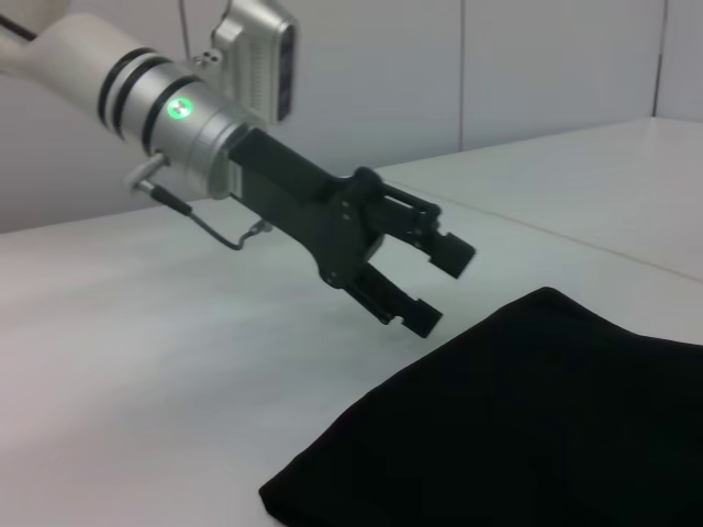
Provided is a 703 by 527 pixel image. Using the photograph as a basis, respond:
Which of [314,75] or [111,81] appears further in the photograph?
[314,75]

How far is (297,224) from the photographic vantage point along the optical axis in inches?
15.03

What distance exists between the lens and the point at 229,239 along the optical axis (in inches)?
26.24

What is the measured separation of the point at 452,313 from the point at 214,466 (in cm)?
21.2

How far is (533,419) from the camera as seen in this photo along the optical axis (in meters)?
0.346

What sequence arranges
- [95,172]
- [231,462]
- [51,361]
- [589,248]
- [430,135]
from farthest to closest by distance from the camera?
1. [430,135]
2. [95,172]
3. [589,248]
4. [51,361]
5. [231,462]

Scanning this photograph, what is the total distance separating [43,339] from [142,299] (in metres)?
0.083

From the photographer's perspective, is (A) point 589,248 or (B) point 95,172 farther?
(B) point 95,172

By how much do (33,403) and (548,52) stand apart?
0.916 meters

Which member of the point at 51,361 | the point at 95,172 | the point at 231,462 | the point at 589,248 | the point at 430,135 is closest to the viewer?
the point at 231,462

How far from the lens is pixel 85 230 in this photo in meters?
0.721

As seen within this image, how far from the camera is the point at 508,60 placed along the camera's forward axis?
40.34 inches

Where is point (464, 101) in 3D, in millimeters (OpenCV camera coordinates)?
(162, -250, 1019)

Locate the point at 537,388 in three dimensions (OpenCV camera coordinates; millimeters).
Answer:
(101, 69, 376)

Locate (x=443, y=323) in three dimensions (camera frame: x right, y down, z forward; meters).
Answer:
(0.059, 0.041, 0.464)

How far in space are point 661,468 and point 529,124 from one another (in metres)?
0.852

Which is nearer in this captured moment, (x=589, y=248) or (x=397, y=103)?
(x=589, y=248)

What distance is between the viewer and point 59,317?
0.508 metres

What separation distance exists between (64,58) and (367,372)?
10.01 inches

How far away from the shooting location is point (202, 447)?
1.136 feet

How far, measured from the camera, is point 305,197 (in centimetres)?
37.0

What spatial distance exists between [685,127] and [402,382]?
3.049 ft

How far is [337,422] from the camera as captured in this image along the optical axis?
0.353m
